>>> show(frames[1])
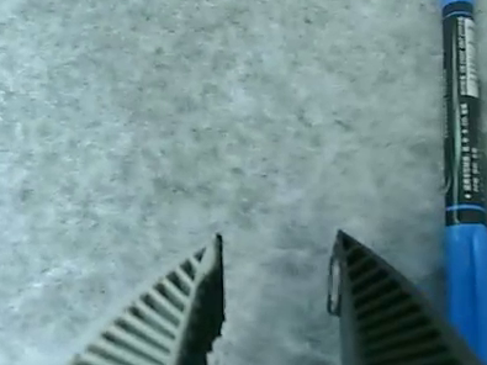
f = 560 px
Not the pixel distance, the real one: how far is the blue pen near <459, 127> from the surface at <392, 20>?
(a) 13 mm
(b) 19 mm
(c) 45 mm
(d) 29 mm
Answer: c
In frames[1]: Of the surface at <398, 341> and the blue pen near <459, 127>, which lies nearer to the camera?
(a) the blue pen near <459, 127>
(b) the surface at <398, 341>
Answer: b
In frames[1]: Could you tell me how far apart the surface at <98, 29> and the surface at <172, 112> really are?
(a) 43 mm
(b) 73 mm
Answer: a
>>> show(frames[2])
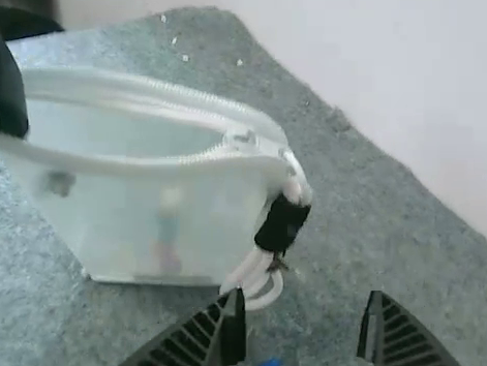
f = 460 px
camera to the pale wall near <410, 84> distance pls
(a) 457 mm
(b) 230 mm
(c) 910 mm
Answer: a
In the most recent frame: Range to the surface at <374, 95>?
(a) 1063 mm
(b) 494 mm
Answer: b
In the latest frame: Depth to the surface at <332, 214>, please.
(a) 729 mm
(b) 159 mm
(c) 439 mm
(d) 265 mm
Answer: c
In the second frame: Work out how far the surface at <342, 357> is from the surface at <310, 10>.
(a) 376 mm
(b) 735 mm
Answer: a
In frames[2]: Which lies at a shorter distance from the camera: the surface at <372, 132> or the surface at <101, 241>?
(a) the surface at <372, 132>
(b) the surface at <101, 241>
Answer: b
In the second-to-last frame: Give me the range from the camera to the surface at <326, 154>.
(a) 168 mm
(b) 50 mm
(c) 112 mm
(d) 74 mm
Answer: a
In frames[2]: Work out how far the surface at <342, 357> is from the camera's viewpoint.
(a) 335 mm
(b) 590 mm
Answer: a
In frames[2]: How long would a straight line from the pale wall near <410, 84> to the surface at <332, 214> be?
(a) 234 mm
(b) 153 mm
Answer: b
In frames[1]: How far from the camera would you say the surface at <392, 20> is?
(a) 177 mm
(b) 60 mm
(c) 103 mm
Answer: a
